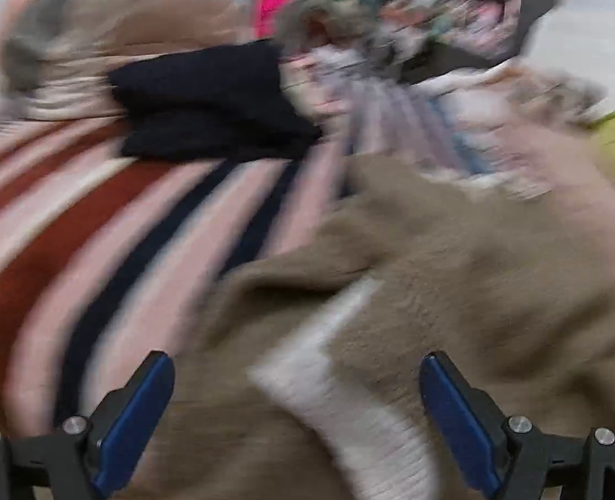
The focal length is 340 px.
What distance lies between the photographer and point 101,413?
0.221 feet

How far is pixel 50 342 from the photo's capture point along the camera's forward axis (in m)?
0.160

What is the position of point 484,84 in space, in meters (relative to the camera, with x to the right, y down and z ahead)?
(0.612, -0.575, 0.953)

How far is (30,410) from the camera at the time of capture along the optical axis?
0.128 meters

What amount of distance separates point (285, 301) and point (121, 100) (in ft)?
1.327

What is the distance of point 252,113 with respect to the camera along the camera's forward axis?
41.0 cm

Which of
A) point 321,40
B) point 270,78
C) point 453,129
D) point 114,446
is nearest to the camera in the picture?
point 114,446

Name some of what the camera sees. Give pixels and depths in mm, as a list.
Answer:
- cuff [371, 440]: 118 mm
- striped blanket [25, 248]: 216 mm

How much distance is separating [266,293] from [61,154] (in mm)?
394

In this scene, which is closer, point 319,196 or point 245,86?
point 319,196

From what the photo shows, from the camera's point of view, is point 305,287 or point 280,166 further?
point 280,166

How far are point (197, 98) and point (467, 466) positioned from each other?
0.445m

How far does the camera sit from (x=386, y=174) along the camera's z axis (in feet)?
0.982

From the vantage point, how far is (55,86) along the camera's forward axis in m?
0.488

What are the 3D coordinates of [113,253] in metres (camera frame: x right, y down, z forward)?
(-0.149, 0.002, 0.229)

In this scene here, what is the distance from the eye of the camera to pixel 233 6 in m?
0.635

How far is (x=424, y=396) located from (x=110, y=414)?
9.6 centimetres

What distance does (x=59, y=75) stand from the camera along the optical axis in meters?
0.482
